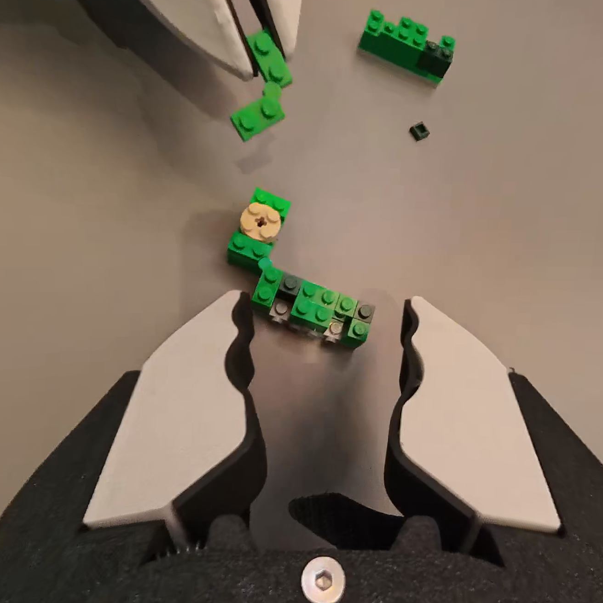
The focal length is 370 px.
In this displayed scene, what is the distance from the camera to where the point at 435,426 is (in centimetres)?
7.3

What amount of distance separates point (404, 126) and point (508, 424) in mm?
174

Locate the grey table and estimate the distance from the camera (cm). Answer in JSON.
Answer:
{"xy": [507, 217], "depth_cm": 19.4}

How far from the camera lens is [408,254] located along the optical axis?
7.05 inches

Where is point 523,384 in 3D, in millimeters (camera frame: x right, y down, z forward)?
(53, 20, 83)

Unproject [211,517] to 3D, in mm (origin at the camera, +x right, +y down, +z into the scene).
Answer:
(-16, 39, 65)

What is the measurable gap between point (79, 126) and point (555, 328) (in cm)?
24.2

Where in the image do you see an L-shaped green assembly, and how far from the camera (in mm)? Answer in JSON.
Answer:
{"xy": [311, 309], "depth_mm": 146}

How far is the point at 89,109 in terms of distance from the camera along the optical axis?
6.92 inches

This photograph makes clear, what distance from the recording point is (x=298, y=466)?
0.145 metres

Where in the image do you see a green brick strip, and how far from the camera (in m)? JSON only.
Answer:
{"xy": [404, 45], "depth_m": 0.197}

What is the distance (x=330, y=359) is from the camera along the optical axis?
0.159 meters

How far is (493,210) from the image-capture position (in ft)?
0.637

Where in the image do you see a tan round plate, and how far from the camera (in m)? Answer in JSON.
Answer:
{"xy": [261, 222], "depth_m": 0.157}

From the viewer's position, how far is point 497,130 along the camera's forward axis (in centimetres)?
21.0

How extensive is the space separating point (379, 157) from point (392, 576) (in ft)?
0.606

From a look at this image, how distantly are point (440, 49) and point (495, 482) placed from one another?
215mm

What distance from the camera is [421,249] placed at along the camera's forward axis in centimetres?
18.1
